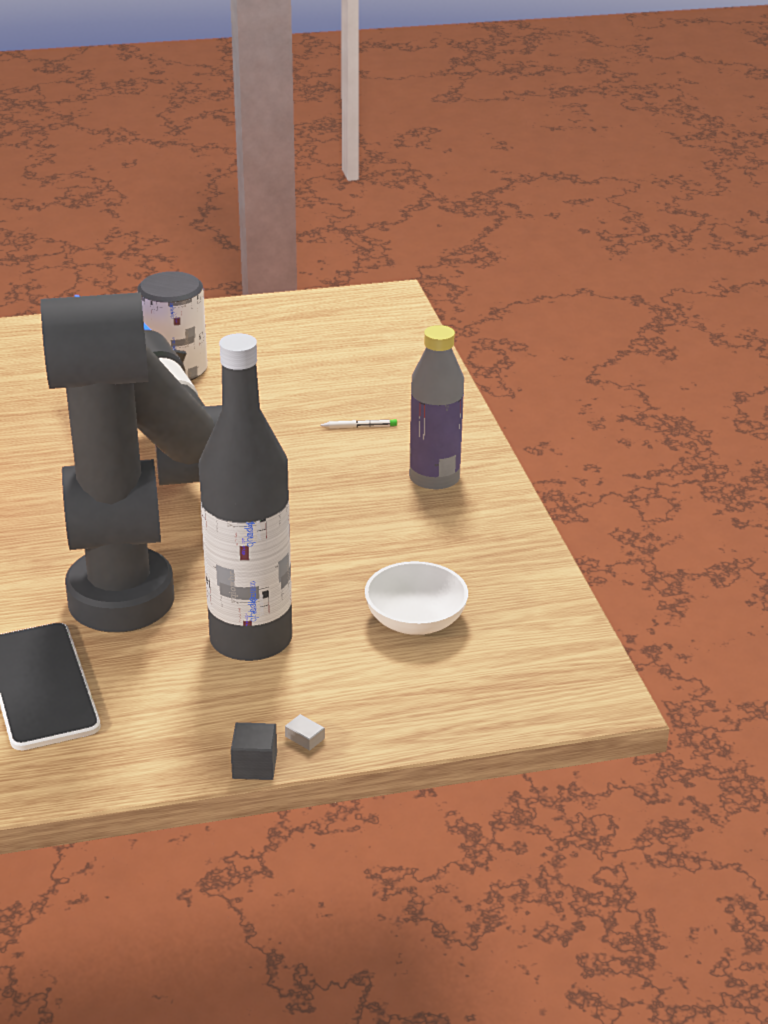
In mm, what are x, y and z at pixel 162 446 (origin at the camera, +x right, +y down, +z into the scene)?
(-210, -62, 1538)

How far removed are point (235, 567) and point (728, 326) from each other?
2.868m

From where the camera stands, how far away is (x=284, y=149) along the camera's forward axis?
11.343ft

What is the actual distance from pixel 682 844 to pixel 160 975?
837 mm

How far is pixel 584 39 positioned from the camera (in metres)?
5.919

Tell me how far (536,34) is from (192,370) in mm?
4465

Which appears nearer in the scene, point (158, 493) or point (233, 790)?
point (233, 790)

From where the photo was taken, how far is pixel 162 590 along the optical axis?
1485mm

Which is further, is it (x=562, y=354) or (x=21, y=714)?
(x=562, y=354)

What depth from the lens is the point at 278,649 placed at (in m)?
1.459

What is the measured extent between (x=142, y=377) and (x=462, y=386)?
0.408m

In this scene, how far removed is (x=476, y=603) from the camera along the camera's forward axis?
152.6 cm

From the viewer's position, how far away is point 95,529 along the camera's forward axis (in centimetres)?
142.7

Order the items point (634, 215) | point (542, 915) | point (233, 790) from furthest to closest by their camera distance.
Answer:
point (634, 215) → point (542, 915) → point (233, 790)

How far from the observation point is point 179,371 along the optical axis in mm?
1675

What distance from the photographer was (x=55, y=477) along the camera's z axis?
66.94 inches

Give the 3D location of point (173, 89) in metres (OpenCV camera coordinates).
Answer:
(-0.705, -1.414, 5.429)
